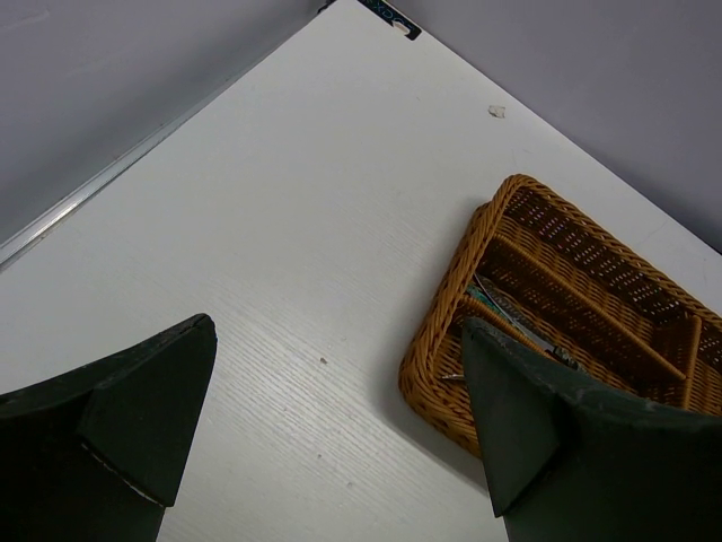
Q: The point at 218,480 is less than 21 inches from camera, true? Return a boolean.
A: True
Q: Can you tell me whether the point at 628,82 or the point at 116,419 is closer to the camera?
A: The point at 116,419.
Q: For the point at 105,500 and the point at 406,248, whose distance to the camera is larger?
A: The point at 406,248.
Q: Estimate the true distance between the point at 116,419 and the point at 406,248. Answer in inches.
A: 15.9 inches.
